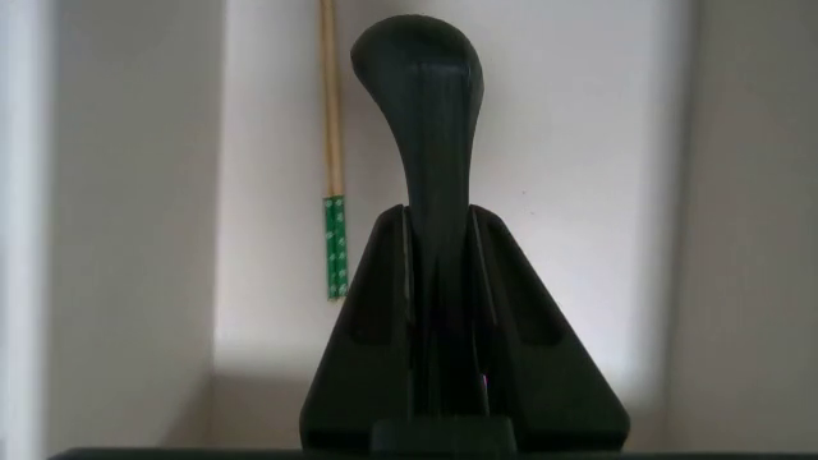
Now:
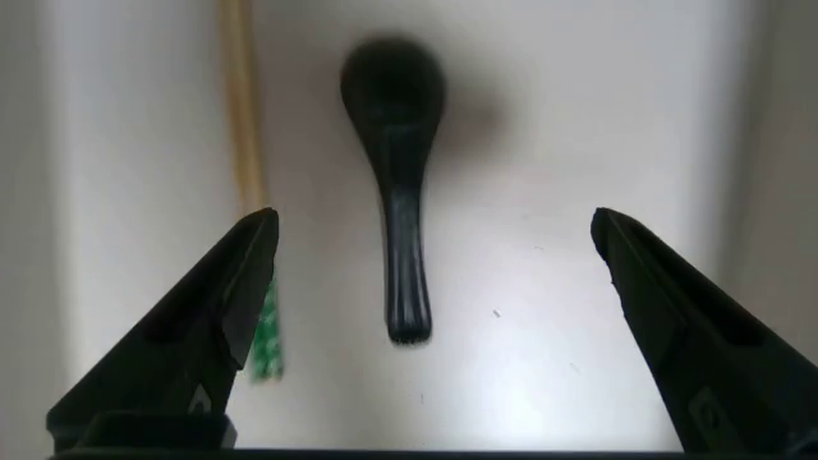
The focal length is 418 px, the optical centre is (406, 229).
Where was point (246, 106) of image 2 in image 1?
[333, 118]
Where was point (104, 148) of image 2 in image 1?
[246, 144]
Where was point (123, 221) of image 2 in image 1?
[253, 191]
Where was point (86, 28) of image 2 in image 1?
[243, 72]
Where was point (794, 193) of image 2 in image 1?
[711, 172]
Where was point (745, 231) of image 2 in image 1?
[687, 205]
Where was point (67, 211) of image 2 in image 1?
[221, 183]
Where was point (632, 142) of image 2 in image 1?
[598, 141]
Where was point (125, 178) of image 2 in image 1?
[257, 163]
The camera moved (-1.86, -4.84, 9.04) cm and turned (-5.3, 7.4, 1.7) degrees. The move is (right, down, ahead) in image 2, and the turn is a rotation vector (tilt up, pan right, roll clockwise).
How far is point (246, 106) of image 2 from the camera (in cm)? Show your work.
In image 1: (333, 118)
Lens distortion: small
Without the rotation = (333, 118) rotated by (5.3, -7.4, -1.7) degrees = (268, 74)
Shift in y = 74 − 106 = -32 px
Pixels from centre = 74 − 229 = -155 px
Depth = (focal length × move down − pixels from centre × move ahead) ÷ shift = (418 × (-4.84) − (-155) × 9.04) ÷ (-32) = (-2023.12 − (-1401.2)) ÷ (-32) = -621.92 ÷ (-32) = 19.4 cm
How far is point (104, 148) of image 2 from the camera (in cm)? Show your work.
In image 1: (246, 144)
Lens distortion: small
Without the rotation = (246, 144) rotated by (5.3, -7.4, -1.7) degrees = (172, 102)
Shift in x = 172 − 104 = 68 px
Pixels from centre = 172 − 406 = -234 px
Depth = (focal length × move right − pixels from centre × move ahead) ÷ shift = (418 × (-1.86) − (-234) × 9.04) ÷ 68 = (-777.48 − (-2115.36)) ÷ 68 = 1337.88 ÷ 68 = 19.7 cm
